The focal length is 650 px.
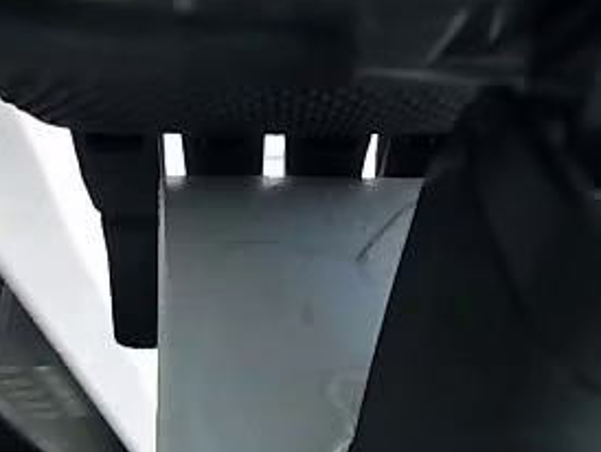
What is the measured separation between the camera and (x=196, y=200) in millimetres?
114

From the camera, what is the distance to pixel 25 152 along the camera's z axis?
23.8 cm

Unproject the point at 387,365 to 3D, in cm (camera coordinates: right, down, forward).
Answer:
(0.9, 1.4, 6.6)

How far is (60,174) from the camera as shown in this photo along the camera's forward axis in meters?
0.251

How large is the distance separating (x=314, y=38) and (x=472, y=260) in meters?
0.021

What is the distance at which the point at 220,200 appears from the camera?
0.114 m

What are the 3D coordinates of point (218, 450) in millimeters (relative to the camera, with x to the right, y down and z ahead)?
(-13, 37, 103)

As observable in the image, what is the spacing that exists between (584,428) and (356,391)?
0.190ft

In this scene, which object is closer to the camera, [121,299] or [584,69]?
[584,69]

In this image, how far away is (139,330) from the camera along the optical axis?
0.145m

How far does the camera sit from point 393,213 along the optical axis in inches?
4.45

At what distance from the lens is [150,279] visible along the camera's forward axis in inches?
5.43

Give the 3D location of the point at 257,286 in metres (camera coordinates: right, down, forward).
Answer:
(-0.007, 0.010, 0.108)

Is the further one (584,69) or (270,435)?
(270,435)

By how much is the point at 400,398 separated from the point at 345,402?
0.141 feet

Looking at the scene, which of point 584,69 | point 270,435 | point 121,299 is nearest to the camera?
point 584,69

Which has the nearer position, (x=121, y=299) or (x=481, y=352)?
(x=481, y=352)

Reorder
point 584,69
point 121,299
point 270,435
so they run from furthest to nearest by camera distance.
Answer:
point 121,299 > point 270,435 > point 584,69

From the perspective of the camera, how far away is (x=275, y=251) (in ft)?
0.362

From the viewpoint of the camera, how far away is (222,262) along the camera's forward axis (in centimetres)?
10.9

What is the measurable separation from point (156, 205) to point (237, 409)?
0.138 ft

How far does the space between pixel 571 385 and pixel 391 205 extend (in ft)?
0.225

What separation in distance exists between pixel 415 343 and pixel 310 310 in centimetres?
4.7
